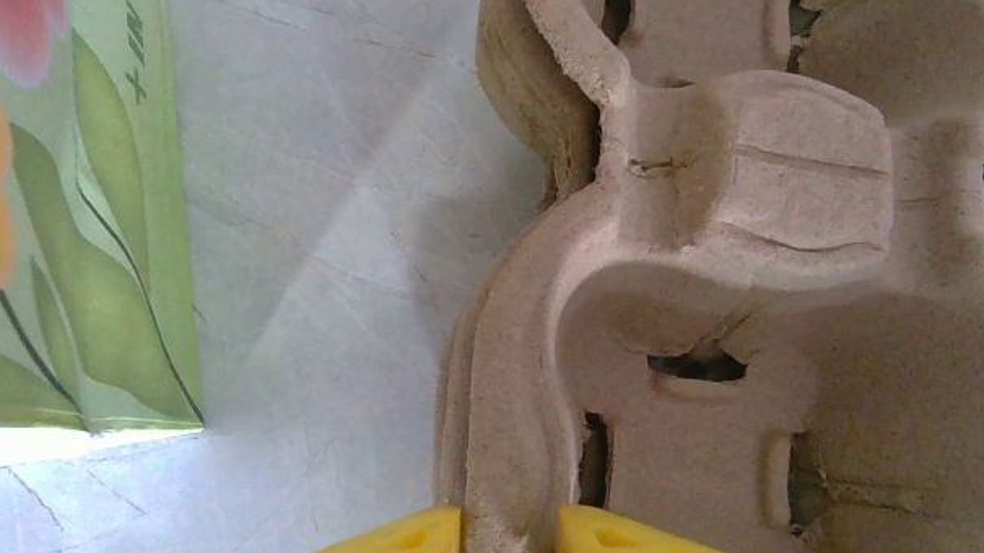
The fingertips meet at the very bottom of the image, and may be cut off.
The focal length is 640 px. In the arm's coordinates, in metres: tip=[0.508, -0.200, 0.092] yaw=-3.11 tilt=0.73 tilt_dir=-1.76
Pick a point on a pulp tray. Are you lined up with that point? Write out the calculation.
Pulp tray: pixel (726, 314)
Where the gripper would land if lowered straight down: (510, 541)
Offset right in the picture ~ 0.046 m
Offset up in the picture ~ 0.039 m
Picture right, in the arm's axes = (cos(yaw), sin(yaw)) = (cos(-3.11), sin(-3.11)) = (-1.000, -0.032)
Picture up, in the arm's axes = (-sin(yaw), cos(yaw)) = (0.032, -1.000)
Move = offset right * picture right + offset up * picture up = 0.046 * (-1.000, -0.032) + 0.039 * (0.032, -1.000) = (-0.045, -0.040) m
New position = tip + move = (0.508, -0.200) + (-0.045, -0.040) = (0.463, -0.240) m
Length of the move = sqrt((-0.045)**2 + (-0.040)**2) = 0.060 m
Lined up (within 0.02 m)? 0.060 >= 0.02, so no
